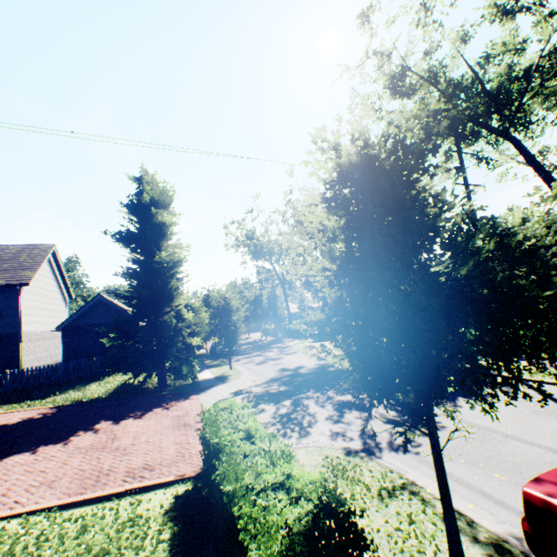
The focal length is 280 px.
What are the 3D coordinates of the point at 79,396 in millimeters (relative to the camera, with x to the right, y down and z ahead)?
(-11804, 7000, 16531)

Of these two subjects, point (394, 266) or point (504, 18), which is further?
point (504, 18)

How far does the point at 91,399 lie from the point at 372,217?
1785cm

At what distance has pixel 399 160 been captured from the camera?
4.14m

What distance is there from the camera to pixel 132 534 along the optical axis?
534 centimetres

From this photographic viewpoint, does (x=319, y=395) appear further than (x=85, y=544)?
Yes

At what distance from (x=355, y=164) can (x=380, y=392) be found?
353cm

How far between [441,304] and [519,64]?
1954 centimetres

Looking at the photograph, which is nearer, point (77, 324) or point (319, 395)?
point (319, 395)

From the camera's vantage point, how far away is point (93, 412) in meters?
13.1

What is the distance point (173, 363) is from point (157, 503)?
40.5ft

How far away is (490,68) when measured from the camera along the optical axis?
1518cm

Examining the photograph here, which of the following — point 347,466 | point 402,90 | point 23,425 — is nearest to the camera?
point 347,466

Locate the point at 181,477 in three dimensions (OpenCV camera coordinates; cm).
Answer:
(-254, 520, 728)

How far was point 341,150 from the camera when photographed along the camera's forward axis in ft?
13.2

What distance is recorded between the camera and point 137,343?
1609cm

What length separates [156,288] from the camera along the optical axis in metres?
17.0

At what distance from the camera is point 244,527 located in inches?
137

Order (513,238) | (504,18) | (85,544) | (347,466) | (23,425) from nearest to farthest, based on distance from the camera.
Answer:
(513,238) < (85,544) < (347,466) < (23,425) < (504,18)

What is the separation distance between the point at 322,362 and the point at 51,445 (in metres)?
15.7

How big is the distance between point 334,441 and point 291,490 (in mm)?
4914

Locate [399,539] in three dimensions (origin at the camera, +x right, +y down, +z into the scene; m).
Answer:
(2.04, 4.38, 4.68)

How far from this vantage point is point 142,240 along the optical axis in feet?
56.0
